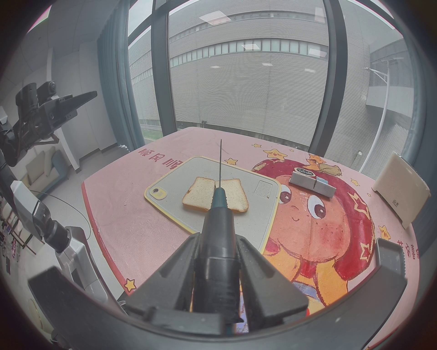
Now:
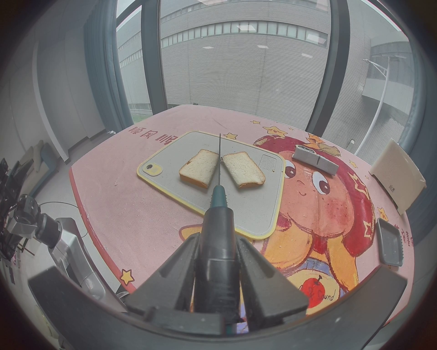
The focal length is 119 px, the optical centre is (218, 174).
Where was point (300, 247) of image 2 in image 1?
[286, 271]
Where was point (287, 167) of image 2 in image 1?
[282, 193]
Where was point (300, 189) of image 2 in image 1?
[293, 215]
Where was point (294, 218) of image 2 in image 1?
[284, 244]
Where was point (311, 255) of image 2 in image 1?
[297, 279]
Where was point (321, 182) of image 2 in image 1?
[316, 206]
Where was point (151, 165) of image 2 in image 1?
[157, 189]
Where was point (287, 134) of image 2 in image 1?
[287, 157]
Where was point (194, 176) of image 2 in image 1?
[193, 203]
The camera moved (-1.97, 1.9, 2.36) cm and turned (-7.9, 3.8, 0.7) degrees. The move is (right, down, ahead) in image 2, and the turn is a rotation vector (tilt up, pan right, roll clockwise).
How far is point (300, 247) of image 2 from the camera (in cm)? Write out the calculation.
Match in image 1: (286, 271)
Lens distortion: too large to triangulate
Estimated depth ≈ 11.8 cm
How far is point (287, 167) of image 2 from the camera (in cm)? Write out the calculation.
Match in image 1: (282, 193)
Lens distortion: too large to triangulate
Estimated depth ≈ 22.5 cm
